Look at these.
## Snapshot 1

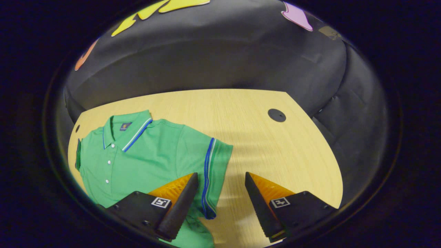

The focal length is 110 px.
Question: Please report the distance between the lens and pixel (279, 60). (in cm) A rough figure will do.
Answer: 26 cm

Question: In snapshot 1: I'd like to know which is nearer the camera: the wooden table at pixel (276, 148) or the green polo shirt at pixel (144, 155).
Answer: the green polo shirt

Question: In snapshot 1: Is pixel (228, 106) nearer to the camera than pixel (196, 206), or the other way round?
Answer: pixel (196, 206)

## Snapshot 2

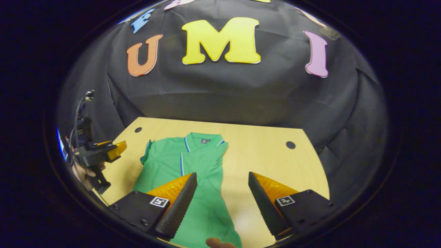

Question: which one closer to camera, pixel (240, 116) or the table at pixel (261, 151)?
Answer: the table at pixel (261, 151)

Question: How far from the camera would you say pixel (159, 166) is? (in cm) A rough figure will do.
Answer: 35 cm

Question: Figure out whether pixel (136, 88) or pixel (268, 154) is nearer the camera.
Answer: pixel (268, 154)

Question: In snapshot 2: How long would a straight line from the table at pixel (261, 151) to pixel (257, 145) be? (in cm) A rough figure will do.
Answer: 4 cm

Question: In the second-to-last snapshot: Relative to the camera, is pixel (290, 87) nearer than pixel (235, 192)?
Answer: nope

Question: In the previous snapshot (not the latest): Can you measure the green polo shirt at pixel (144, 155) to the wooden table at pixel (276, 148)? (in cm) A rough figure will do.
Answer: 26 cm

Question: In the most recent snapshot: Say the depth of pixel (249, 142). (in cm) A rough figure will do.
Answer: 49 cm

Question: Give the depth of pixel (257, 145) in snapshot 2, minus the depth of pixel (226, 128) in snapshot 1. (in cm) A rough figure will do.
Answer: 24 cm

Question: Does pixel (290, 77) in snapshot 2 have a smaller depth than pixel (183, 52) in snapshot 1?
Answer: nope

